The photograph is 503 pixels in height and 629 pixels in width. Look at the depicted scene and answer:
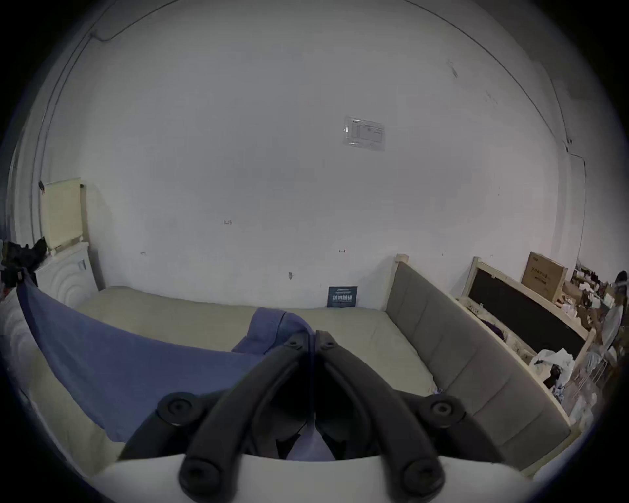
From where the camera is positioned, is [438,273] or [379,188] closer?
[379,188]

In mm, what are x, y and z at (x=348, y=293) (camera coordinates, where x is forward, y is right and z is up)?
(1085, 202, -247)

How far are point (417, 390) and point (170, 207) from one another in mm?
1412

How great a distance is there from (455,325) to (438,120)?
3.803 ft

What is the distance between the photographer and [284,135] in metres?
0.780

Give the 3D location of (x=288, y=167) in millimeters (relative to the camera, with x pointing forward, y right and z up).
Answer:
(834, -127, 405)

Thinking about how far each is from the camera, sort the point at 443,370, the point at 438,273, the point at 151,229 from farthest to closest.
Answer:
the point at 438,273, the point at 151,229, the point at 443,370

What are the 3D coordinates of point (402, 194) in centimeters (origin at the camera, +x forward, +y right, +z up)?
(93.9, 49.2, 32.4)

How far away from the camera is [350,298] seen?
3.599 feet

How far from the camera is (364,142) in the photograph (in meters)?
0.831

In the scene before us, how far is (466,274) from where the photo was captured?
1.207 meters

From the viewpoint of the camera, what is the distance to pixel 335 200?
2.989ft

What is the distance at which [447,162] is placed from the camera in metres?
0.900

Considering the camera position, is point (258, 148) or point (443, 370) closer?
point (443, 370)

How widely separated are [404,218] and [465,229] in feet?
1.932

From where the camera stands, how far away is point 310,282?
3.400 feet

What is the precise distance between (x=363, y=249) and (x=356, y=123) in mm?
683

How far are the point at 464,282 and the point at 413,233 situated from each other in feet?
2.602

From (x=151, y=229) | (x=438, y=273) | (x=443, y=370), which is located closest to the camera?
(x=443, y=370)

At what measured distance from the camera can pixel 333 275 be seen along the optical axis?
1.039m

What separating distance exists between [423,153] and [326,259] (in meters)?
0.857

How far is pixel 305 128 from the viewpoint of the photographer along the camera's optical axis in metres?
0.780

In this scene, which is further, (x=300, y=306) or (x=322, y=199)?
(x=300, y=306)
